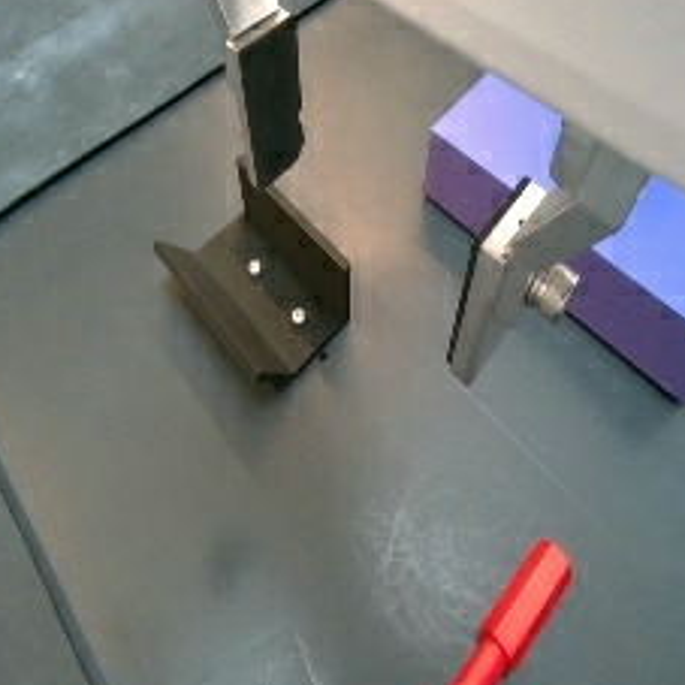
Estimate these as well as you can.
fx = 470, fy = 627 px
So how far away from us is the surface at (496,188) in this picture?
Answer: 0.352 m, roughly.
Looking at this photo, what's the depth of the surface at (493,119)?
Answer: Estimated at 0.375 m.
How far is the surface at (505,179) located from the surface at (411,451)?
Answer: About 0.165 m, straight-line.
